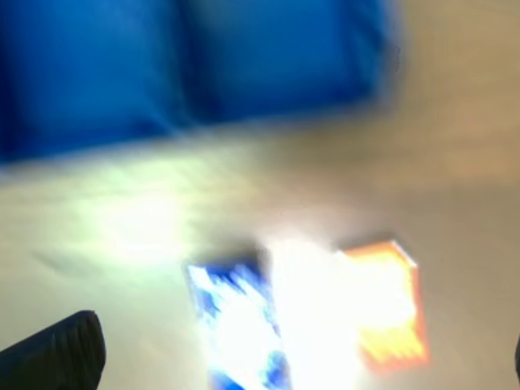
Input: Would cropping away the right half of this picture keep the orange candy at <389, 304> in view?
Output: No.
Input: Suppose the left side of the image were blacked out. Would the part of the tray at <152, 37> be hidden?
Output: Yes.
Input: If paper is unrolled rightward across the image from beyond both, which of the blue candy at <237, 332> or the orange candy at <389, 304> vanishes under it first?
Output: The blue candy.
